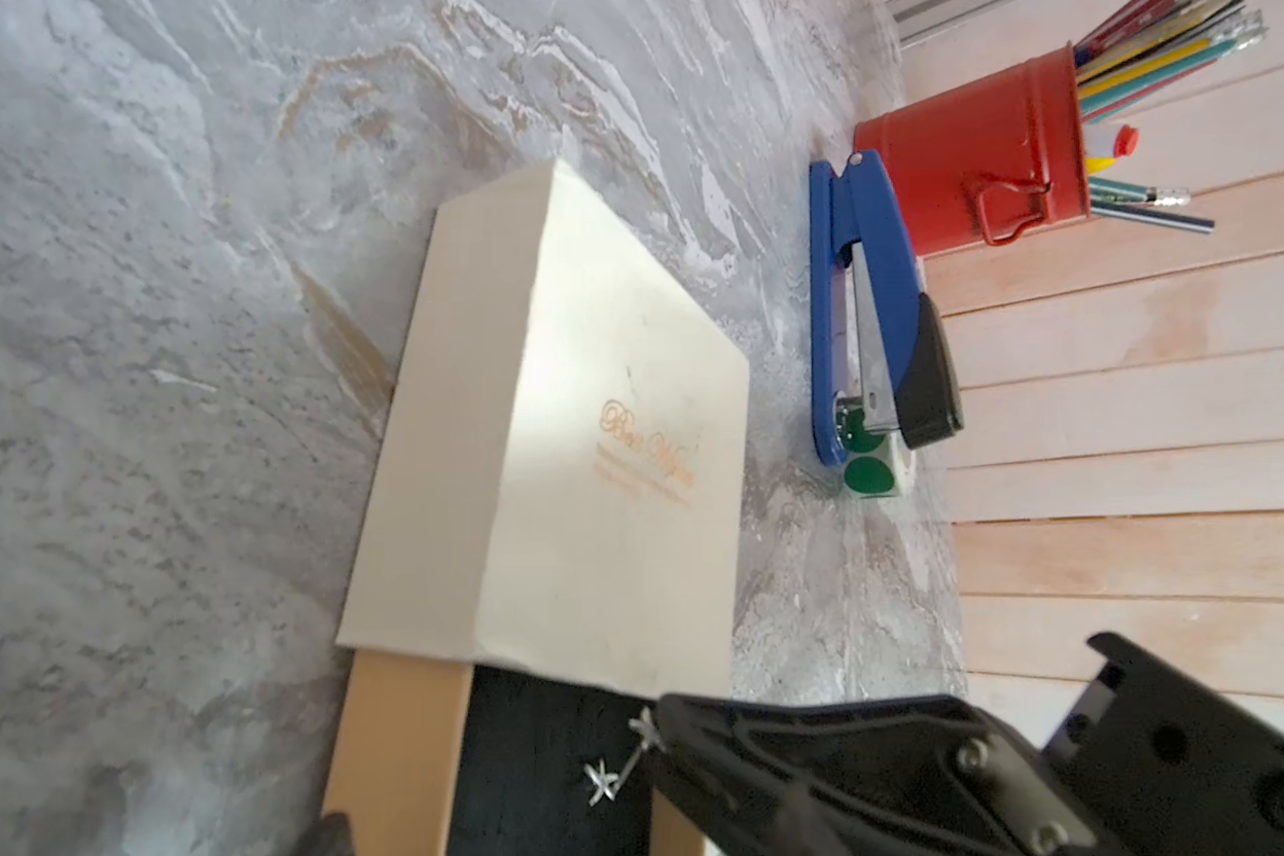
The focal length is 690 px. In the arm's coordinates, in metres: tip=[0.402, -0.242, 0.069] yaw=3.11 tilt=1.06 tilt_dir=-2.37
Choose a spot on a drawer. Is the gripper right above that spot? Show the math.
Drawer: pixel (401, 822)
Spot straight below the gripper: (449, 800)
Gap right in the picture ≈ -0.005 m
Gap up in the picture ≈ -0.003 m
Picture right, in the arm's axes = (cos(yaw), sin(yaw)) = (cos(3.11), sin(3.11)) = (-1.000, 0.032)
Picture up, in the arm's axes = (-sin(yaw), cos(yaw)) = (-0.032, -1.000)
Move = gap right × picture right + gap up × picture up = -0.005 × (-1.000, 0.032) + (-0.003) × (-0.032, -1.000) = (0.005, 0.003) m
Target = tip + move = (0.402, -0.242) + (0.005, 0.003) = (0.407, -0.239) m
Distance to move = √(0.005² + 0.003²) = 0.006 m
Lined up (within 0.02 m)? 0.006 < 0.02, so yes
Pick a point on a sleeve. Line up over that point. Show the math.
Sleeve: pixel (555, 451)
Spot straight below the gripper: (449, 800)
Gap right in the picture ≈ 0.015 m
Gap up in the picture ≈ 0.054 m
Picture right, in the arm's axes = (cos(yaw), sin(yaw)) = (cos(3.11), sin(3.11)) = (-1.000, 0.032)
Picture up, in the arm's axes = (-sin(yaw), cos(yaw)) = (-0.032, -1.000)
Move = gap right × picture right + gap up × picture up = 0.015 × (-1.000, 0.032) + 0.054 × (-0.032, -1.000) = (-0.017, -0.054) m
Target = tip + move = (0.402, -0.242) + (-0.017, -0.054) = (0.385, -0.296) m
Distance to move = √((-0.017)² + (-0.054)²) = 0.057 m
Lined up before moving (within 0.02 m)? 0.057 ≥ 0.02, so no
